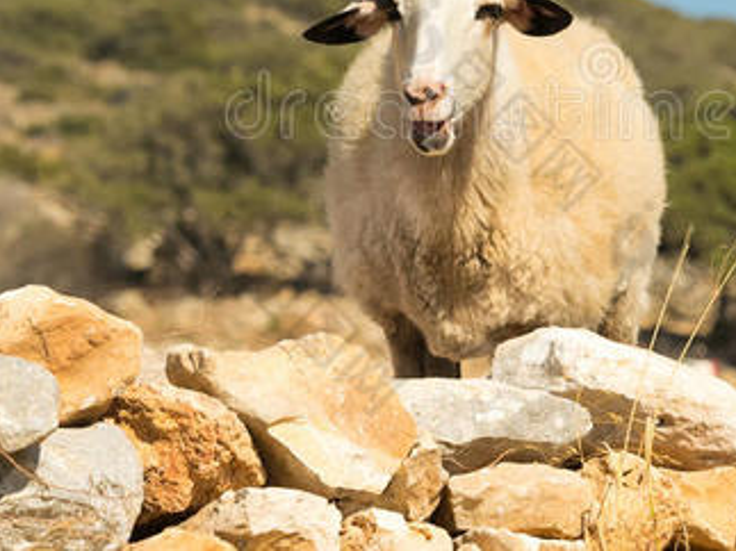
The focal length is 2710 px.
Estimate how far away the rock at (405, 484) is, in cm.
843.0
